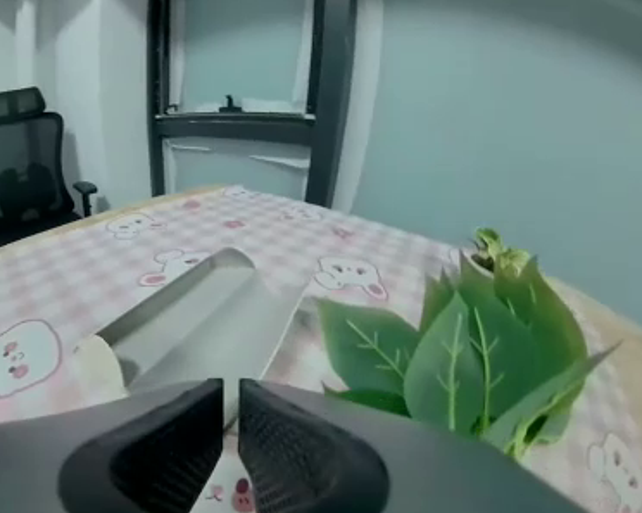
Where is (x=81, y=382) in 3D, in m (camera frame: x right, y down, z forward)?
(-0.149, 0.087, 0.113)

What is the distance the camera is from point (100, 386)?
117 mm

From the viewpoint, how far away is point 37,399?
0.09 metres

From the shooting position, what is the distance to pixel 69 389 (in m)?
0.10

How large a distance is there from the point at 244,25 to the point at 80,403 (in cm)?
122.9

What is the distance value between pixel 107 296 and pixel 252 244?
187mm

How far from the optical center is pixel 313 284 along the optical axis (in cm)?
27.4

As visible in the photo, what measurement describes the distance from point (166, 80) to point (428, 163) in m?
1.20

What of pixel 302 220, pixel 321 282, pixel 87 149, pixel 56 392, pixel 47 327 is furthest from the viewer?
pixel 87 149

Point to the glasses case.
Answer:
[192, 310]

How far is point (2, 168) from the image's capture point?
1.973 feet

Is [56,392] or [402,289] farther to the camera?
[402,289]

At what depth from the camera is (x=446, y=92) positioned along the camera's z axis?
2.339ft

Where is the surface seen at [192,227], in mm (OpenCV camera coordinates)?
(-186, -44, 347)

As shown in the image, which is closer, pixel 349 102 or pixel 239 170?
pixel 349 102

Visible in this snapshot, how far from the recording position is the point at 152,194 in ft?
3.87

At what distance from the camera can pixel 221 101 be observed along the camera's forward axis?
0.96 metres

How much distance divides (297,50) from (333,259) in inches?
34.03
